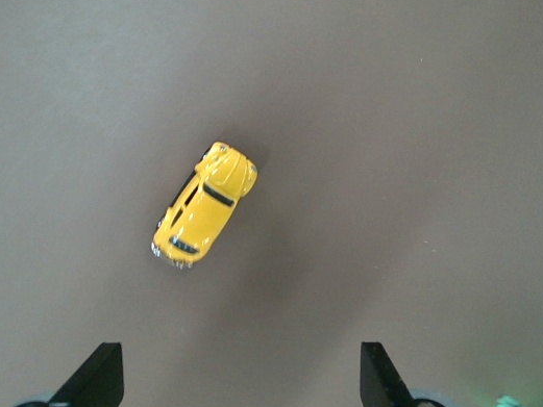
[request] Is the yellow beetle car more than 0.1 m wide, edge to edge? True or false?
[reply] False.
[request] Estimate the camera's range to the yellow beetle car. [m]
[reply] 0.328 m.
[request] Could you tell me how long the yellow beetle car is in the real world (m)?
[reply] 0.109 m.
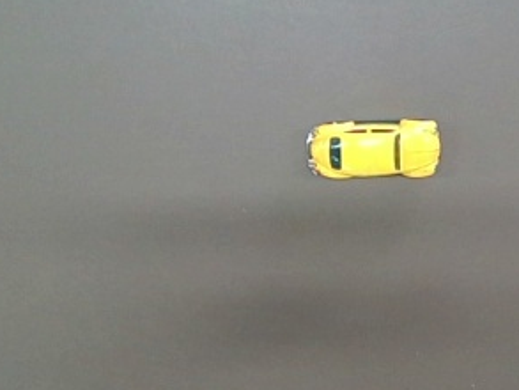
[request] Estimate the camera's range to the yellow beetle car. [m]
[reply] 0.555 m.
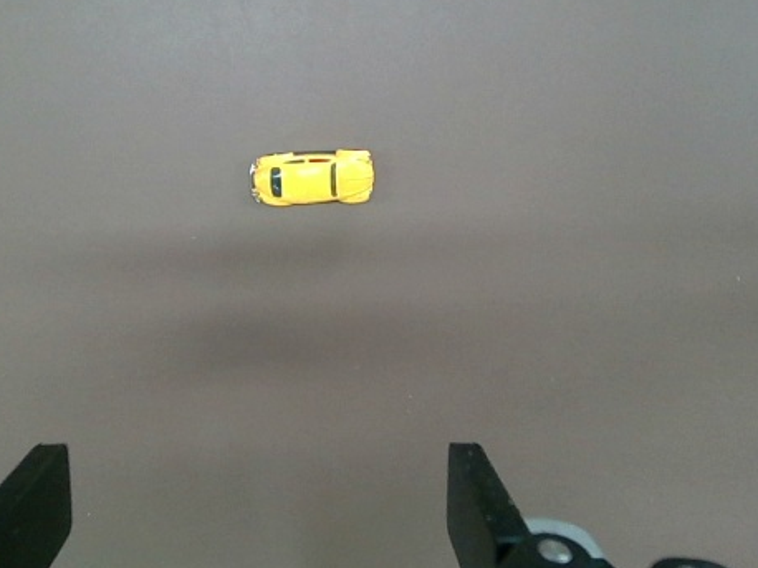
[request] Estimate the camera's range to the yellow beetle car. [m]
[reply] 0.555 m.
